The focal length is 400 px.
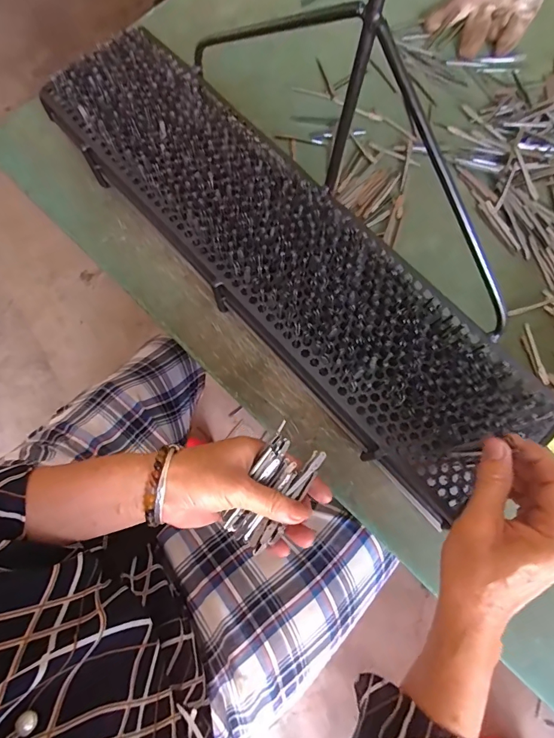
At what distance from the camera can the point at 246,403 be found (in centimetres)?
41.8

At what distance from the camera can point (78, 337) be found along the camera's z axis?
1091mm

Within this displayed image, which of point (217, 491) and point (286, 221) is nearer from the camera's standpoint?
point (217, 491)

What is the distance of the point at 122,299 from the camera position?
1.08 metres

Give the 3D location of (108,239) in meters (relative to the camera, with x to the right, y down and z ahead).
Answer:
(-0.200, -0.152, 0.466)

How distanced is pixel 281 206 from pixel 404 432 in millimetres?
240

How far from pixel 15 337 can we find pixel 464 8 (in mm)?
1180

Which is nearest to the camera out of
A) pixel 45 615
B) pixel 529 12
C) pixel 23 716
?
pixel 23 716

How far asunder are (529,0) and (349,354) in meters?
0.59

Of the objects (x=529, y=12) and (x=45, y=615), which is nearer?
(x=45, y=615)

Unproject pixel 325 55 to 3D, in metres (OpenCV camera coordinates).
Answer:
(0.061, -0.401, 0.533)

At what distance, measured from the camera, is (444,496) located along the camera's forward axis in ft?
1.12

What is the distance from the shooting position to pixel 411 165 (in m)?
0.50

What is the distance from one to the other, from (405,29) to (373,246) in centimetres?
38.1

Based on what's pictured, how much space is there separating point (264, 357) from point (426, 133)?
237 millimetres

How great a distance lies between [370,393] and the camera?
0.35m

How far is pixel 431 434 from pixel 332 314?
134mm

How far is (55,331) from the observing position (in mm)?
1088

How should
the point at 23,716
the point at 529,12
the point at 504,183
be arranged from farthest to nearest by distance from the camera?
1. the point at 529,12
2. the point at 504,183
3. the point at 23,716

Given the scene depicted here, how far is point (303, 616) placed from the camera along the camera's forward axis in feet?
1.29

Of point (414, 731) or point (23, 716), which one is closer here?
point (23, 716)

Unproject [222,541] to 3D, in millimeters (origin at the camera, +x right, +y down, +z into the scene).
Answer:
(-58, 186, 412)

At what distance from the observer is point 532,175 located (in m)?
0.50
